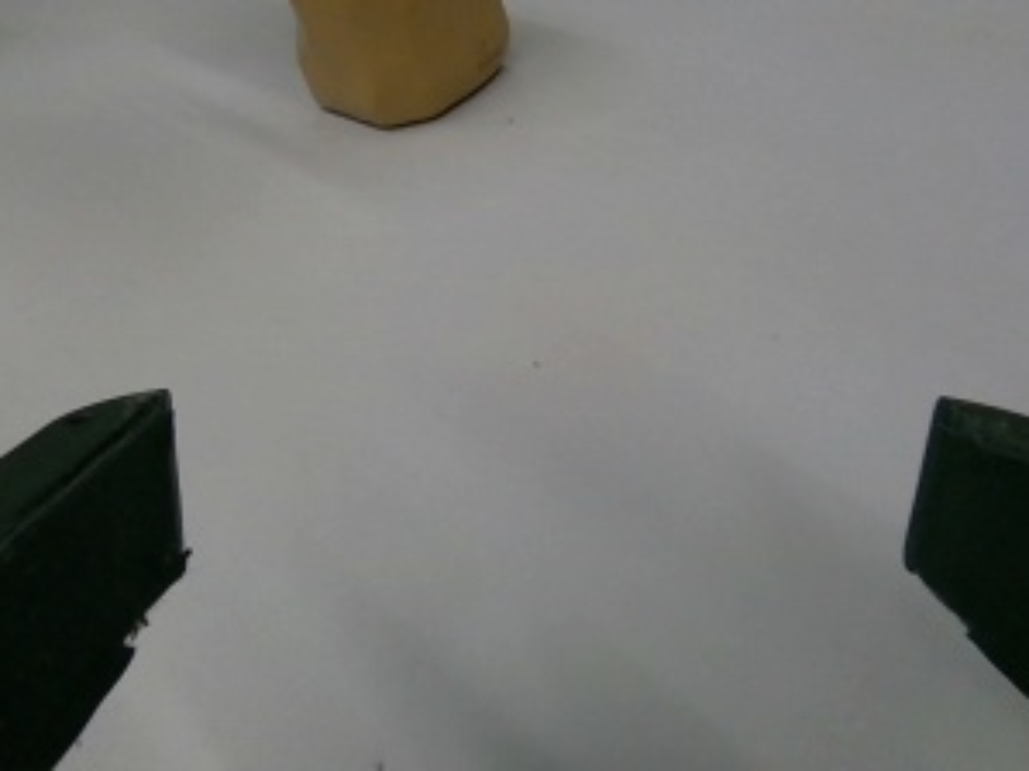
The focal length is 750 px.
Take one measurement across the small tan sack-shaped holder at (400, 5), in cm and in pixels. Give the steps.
Physical span ≈ 8.0 cm
Edge pixels: (301, 36), (507, 36)
Apparent span = 507 - 301 = 206 px
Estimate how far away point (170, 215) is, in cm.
27.1
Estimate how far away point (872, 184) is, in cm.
22.6
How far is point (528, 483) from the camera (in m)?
0.172
